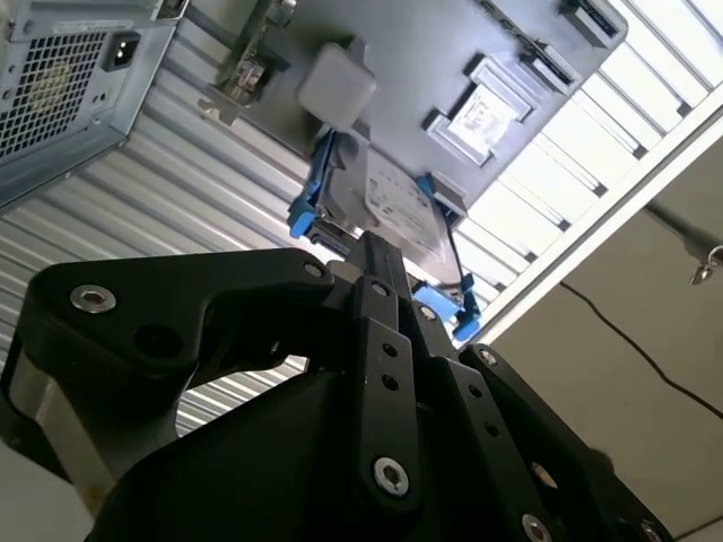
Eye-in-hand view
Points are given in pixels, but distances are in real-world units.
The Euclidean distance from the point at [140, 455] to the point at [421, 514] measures 4 cm.
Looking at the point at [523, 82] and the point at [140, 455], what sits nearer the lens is the point at [140, 455].
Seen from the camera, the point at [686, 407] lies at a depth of 167 cm.
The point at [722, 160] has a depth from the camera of 116 cm.
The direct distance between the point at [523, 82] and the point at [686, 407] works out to 187 cm.
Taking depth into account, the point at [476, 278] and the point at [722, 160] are 116 cm apart.
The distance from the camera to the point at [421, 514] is 7 cm.
